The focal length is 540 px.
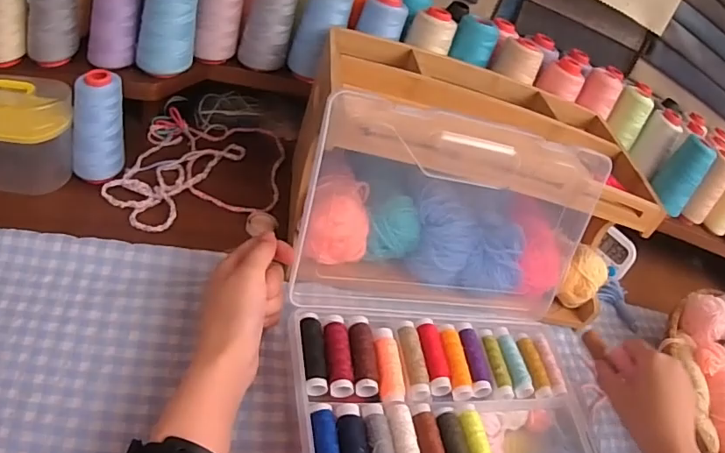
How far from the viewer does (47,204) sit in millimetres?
442

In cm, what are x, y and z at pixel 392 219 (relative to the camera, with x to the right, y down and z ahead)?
(2.5, -0.6, 46.4)

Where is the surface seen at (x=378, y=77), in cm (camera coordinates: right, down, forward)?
(1.5, -12.8, 45.1)

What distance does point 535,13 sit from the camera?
62.8 centimetres

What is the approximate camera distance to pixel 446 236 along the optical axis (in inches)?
18.35

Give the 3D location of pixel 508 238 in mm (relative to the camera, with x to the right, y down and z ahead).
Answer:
(136, 9, 492)

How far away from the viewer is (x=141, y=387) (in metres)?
0.347

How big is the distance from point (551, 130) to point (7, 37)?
536 millimetres

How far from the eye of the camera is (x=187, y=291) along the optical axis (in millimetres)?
419

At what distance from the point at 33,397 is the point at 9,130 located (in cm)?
24.2

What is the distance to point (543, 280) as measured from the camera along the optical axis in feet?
1.574

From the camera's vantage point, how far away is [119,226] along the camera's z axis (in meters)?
0.445

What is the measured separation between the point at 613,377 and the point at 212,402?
333mm

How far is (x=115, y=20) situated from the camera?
0.446m

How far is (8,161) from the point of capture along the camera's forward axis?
43.2 cm
